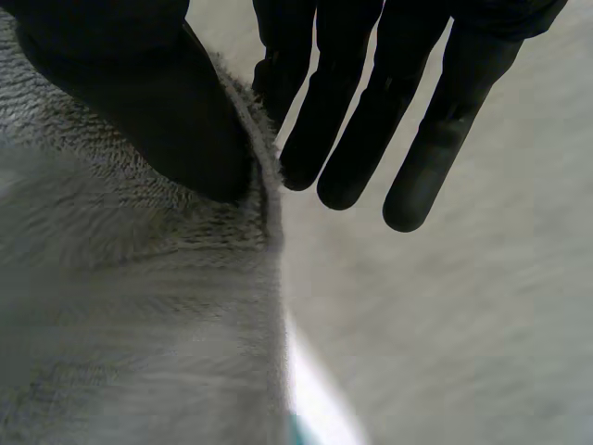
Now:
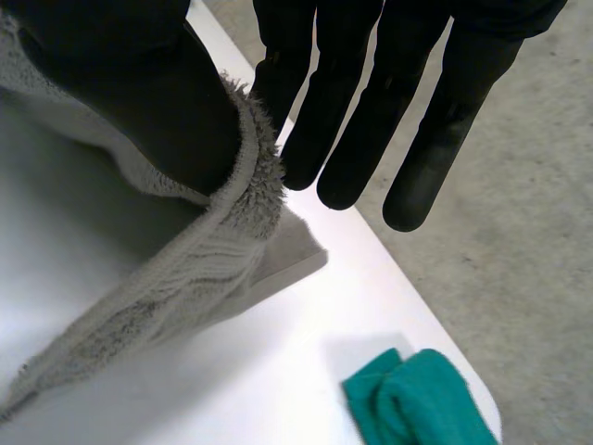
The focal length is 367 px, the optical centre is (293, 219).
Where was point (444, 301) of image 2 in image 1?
[321, 335]
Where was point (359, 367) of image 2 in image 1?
out of view
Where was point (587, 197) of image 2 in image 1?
[461, 233]
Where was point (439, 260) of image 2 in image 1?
[317, 292]
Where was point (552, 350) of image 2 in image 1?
[423, 387]
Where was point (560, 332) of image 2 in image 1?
[431, 369]
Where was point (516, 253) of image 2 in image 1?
[393, 287]
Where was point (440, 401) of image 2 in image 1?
out of view
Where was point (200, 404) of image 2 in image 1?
out of view
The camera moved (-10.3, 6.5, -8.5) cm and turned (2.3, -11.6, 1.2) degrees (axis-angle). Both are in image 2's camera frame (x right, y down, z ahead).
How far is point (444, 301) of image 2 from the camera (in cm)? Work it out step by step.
In image 1: (321, 335)
Lens distortion: small
With the camera's turn undone = (321, 335) rotated by (-2.3, 11.6, -1.2) degrees = (402, 355)
Disparity in y = 355 - 301 = 54 px
Pixels from centre = 355 - 219 = 136 px
Depth = (focal length · move down - pixels from centre · move ahead) / disparity = (367 · 6.5 - 136 · (-8.5)) / 54 = (2385.5 - (-1156)) / 54 = 3541.5 / 54 = 65.6 cm
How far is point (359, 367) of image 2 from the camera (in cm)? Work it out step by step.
In image 1: out of view, so can't triangulate
Depth ≈ 39.1 cm
